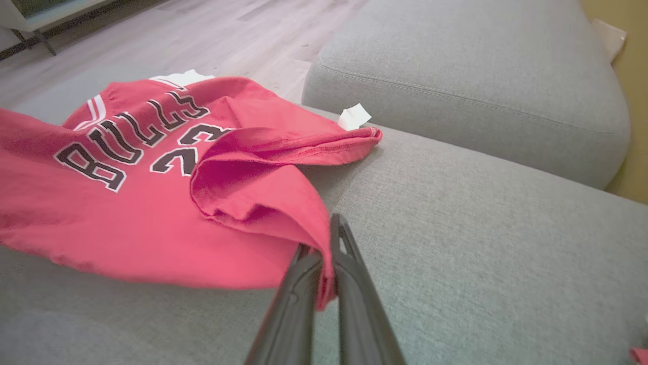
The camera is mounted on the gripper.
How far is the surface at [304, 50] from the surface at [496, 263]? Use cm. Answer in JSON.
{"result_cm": 132.1}
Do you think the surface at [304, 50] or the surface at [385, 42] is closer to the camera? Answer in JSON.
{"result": "surface at [385, 42]"}
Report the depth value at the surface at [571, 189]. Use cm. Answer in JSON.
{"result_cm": 23.6}
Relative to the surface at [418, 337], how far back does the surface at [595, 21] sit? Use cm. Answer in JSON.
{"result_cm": 45.1}
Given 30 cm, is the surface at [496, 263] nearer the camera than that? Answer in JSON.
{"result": true}
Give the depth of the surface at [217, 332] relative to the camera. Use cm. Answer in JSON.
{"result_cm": 15.6}
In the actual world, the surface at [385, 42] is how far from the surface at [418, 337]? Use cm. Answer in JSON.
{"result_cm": 47.7}
